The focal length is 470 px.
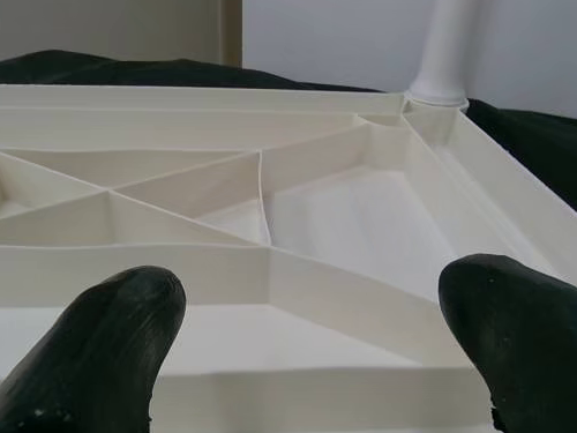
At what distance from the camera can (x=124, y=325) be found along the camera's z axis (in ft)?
0.23

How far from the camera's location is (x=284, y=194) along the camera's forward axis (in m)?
0.28

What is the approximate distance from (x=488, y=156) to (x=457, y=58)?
92 mm

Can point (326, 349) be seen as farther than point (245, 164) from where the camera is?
No

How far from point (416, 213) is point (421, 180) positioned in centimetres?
2.6

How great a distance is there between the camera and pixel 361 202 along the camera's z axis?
281 millimetres

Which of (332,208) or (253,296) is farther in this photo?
(332,208)

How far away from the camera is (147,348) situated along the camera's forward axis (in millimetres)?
78

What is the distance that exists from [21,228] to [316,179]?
0.17 meters

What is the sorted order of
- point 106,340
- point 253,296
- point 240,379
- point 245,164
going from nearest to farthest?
point 106,340 < point 240,379 < point 253,296 < point 245,164

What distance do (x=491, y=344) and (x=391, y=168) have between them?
0.25 metres

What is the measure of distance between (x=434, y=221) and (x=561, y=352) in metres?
0.20

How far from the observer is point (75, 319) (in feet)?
0.23

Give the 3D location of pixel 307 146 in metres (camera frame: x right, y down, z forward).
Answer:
(0.011, -0.043, 0.288)

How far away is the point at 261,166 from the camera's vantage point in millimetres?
272

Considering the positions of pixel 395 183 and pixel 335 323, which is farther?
pixel 395 183

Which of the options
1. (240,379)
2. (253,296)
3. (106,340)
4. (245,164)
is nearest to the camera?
(106,340)

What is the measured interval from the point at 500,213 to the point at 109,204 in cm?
20.6

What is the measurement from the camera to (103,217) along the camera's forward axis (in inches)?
8.78

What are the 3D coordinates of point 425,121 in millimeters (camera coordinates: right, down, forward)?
(98, -67, 338)

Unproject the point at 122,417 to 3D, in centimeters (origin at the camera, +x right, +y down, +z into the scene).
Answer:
(-2.5, 3.1, 6.9)

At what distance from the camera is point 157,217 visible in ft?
0.69

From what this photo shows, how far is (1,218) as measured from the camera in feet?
0.64
